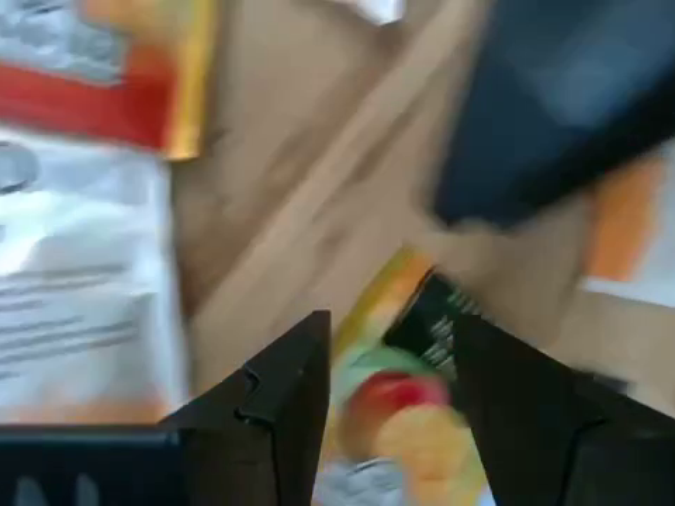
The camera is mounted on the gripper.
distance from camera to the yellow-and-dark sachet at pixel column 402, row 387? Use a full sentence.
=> In camera coordinates, the yellow-and-dark sachet at pixel column 402, row 387 has a depth of 11.8cm.
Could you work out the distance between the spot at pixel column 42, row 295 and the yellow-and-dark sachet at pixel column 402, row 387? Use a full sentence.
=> The spot at pixel column 42, row 295 and the yellow-and-dark sachet at pixel column 402, row 387 are 8.4cm apart.
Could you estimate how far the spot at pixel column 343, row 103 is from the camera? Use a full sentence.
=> Looking through the camera, the spot at pixel column 343, row 103 is about 11.6cm away.
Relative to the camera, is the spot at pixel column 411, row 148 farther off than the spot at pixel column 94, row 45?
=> yes
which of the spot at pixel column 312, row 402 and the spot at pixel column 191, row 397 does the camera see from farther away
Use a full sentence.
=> Between the spot at pixel column 312, row 402 and the spot at pixel column 191, row 397, the more distant from the lens is the spot at pixel column 191, row 397.
